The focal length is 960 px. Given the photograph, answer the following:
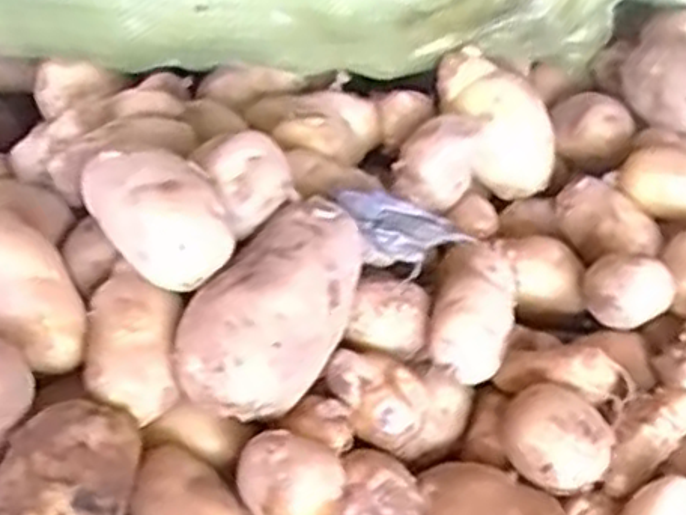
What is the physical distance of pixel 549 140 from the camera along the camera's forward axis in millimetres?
700

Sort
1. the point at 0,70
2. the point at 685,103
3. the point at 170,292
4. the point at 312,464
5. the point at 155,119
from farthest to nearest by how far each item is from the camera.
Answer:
the point at 0,70 → the point at 685,103 → the point at 155,119 → the point at 170,292 → the point at 312,464

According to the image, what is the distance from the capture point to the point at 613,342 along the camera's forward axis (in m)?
0.605

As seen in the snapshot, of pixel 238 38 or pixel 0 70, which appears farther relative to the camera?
pixel 0 70

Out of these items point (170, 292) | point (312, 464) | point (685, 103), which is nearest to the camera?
point (312, 464)

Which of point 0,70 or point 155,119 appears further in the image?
point 0,70

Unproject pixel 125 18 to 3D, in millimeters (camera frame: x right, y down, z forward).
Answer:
(-146, -161, 661)

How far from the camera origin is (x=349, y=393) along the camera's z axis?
52.7 centimetres

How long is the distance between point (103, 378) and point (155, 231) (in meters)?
0.079

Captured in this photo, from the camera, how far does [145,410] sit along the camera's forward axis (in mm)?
501

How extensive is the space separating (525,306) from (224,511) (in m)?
0.249

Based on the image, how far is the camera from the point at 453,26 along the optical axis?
66.8 centimetres

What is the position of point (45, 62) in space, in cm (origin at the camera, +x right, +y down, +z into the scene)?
(-22.5, -14.9, 75.1)

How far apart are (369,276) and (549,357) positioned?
117 mm

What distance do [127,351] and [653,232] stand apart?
1.180 ft

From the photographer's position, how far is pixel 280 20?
63.2cm

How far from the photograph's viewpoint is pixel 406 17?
62.6cm

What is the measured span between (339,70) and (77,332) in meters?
0.292

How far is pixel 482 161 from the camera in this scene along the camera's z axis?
0.685 metres

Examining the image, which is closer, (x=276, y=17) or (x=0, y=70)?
(x=276, y=17)

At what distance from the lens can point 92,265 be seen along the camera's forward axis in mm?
558

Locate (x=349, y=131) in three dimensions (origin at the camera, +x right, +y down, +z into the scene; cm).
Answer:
(0.5, -9.0, 69.1)

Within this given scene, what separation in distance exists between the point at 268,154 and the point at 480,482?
0.703ft
